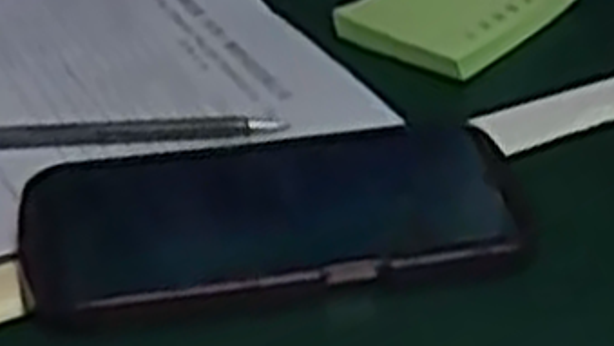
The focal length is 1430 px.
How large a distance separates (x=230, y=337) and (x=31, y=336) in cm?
6.3

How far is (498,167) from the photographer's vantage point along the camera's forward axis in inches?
21.11

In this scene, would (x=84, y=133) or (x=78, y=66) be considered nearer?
(x=84, y=133)

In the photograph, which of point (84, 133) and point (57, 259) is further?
point (84, 133)

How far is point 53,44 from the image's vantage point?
639 millimetres

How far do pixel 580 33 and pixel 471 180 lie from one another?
0.422 feet

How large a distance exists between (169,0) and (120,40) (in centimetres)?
3.8

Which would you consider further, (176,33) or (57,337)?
(176,33)

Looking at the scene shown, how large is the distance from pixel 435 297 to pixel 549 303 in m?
0.039

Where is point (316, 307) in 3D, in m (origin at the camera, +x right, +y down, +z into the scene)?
(0.003, 0.044, 0.471)

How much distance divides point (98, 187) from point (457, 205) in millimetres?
128

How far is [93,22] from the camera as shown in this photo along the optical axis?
2.129 ft

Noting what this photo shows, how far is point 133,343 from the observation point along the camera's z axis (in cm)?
46.1

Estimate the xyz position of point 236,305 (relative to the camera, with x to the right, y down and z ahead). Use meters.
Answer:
(-0.023, 0.043, 0.465)

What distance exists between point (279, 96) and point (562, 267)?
0.153 meters

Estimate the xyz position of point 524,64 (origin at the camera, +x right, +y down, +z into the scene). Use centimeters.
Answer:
(9.2, -4.6, 60.3)

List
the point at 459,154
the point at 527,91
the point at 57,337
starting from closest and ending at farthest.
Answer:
the point at 57,337 → the point at 459,154 → the point at 527,91

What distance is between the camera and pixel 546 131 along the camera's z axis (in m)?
0.557

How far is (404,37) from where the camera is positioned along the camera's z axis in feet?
1.979

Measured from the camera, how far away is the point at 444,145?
0.536 metres

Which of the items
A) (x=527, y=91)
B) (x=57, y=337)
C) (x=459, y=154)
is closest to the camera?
(x=57, y=337)

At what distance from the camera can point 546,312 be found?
0.480 m

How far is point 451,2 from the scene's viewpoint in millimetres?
625
